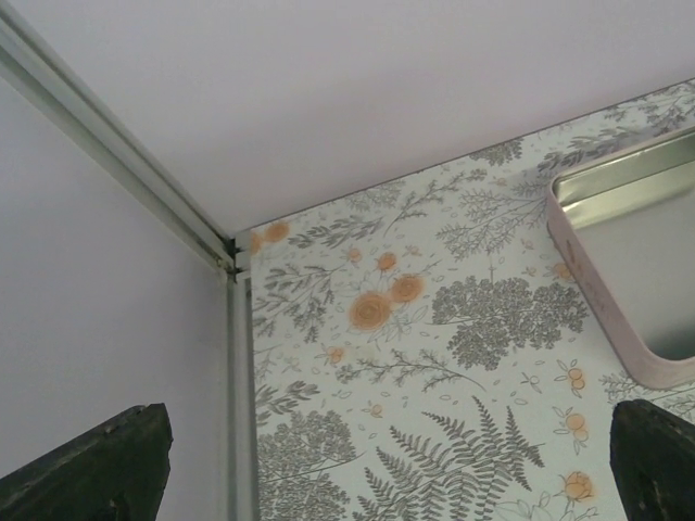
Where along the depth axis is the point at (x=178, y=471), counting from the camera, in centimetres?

It's roughly 40.6 centimetres from the lens.

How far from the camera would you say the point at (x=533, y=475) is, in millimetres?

Somewhere near 329 millimetres.

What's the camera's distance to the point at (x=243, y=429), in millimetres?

Its depth is about 441 millimetres.

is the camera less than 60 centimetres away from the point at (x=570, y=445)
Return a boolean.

true

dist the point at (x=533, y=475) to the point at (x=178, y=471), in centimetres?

Roughly 28.8 centimetres in a straight line.

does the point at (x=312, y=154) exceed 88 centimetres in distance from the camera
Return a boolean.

false

